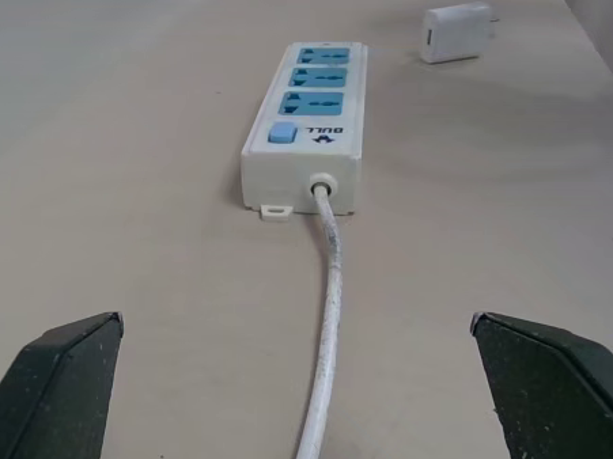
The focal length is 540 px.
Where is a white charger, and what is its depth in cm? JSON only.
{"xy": [457, 31], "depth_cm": 39.7}
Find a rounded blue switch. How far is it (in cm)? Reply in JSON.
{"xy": [282, 133], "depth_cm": 25.0}
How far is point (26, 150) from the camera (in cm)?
34.2
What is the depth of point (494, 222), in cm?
24.7
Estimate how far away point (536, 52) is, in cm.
41.8
